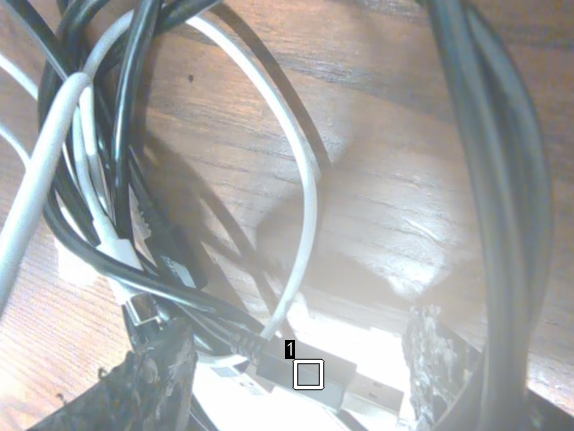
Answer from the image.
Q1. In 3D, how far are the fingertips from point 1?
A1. Approx. 0.3 inches

